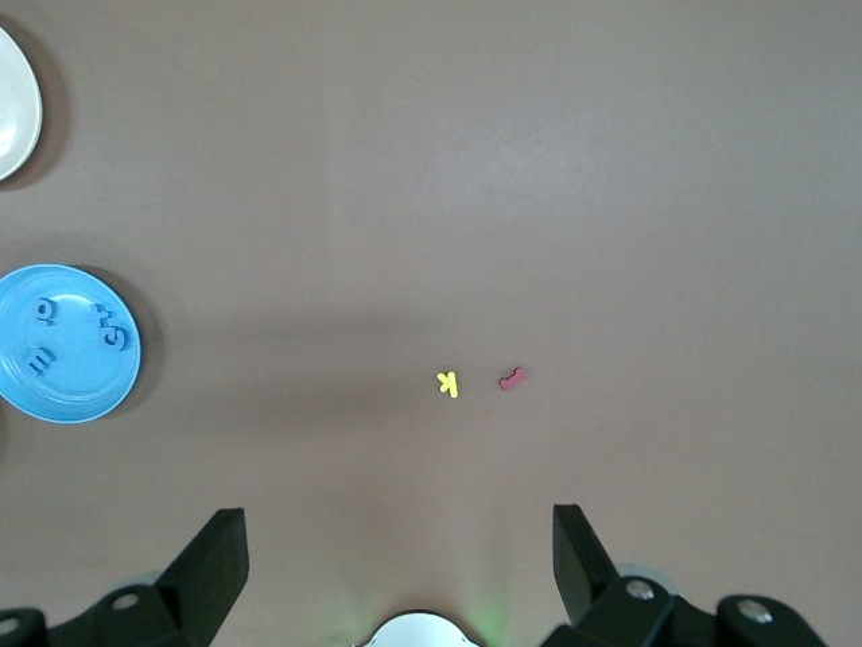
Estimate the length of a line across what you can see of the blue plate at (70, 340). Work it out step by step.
Physical size ≈ 19.4 cm
Edges: (70, 267), (70, 422)
Size in pixels = 422 - 267 = 155 px
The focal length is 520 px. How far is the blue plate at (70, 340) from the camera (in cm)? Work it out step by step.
Distance = focal length * physical size / size in pixels = 520 * 19.4 / 155 = 65.1 cm
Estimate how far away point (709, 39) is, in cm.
58.6
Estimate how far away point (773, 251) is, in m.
0.629
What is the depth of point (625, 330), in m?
0.648
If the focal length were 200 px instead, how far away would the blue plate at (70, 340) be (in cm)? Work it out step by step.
Distance = focal length * physical size / size in pixels = 200 * 19.4 / 155 = 25.0 cm
